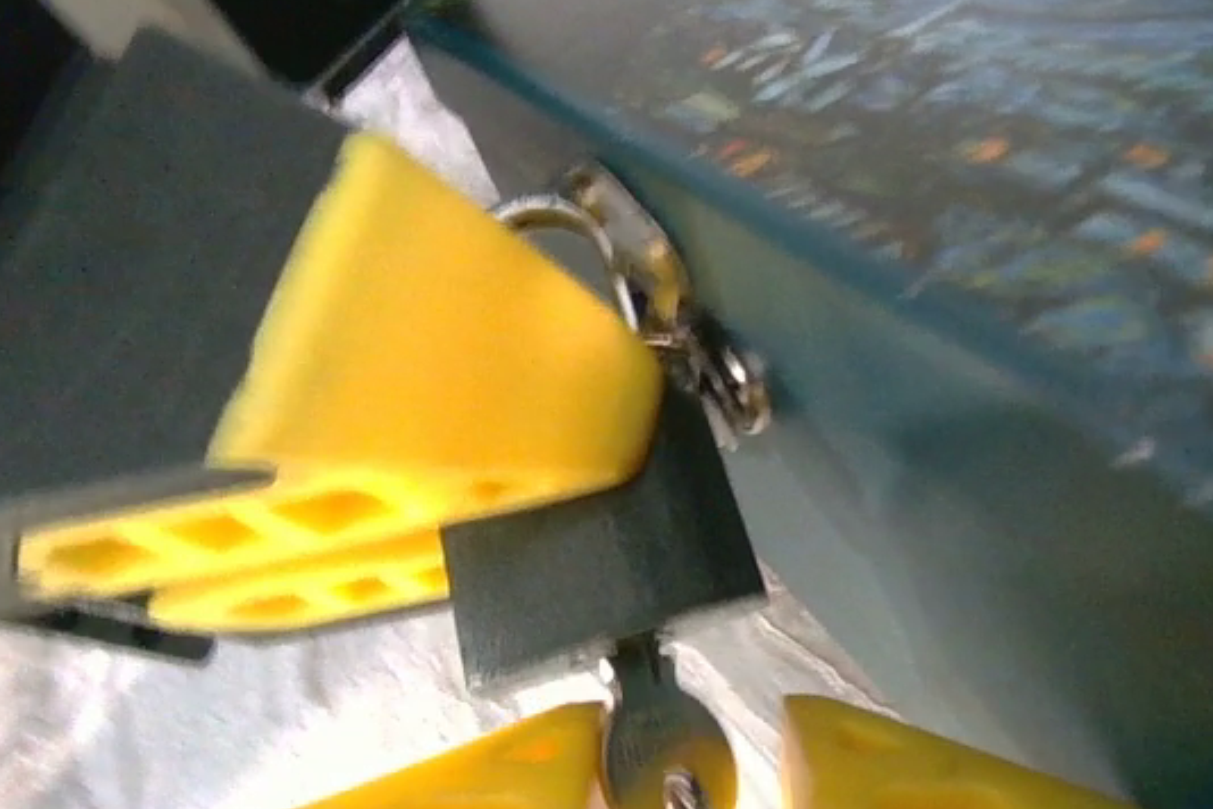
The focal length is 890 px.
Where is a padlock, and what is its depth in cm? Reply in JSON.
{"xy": [600, 564], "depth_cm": 8.7}
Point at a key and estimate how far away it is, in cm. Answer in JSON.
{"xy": [659, 746], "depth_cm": 8.5}
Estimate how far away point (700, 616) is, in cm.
8.8
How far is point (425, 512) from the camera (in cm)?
8.6
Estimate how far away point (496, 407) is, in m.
0.08
